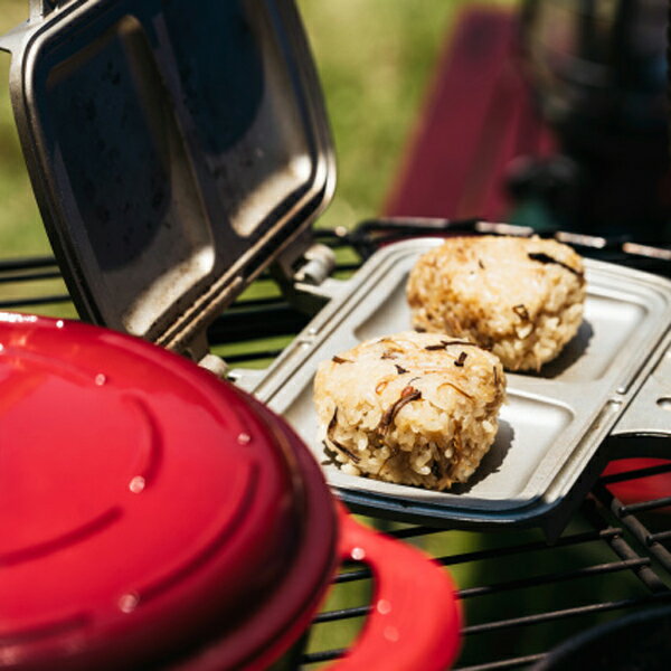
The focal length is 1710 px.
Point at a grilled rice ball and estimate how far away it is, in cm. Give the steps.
Location: (410, 407)
Opposite edges: (317, 412), (500, 405)
Apparent span = √((500 - 317)² + (412 - 405)²) = 183 px
Real span ≈ 6.5 cm
Depth = focal length · real span / apparent span = 1710 · 6.5 / 183 = 60.7 cm
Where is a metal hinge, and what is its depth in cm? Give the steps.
Location: (308, 275)
Opposite edges: (292, 246), (322, 306)
Apparent span = √((322 - 292)² + (306 - 246)²) = 67 px
Real span ≈ 2.9 cm
Depth = focal length · real span / apparent span = 1710 · 2.9 / 67 = 74.0 cm
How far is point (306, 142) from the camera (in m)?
0.749
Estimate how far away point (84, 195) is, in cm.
61.8
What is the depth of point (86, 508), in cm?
43.6
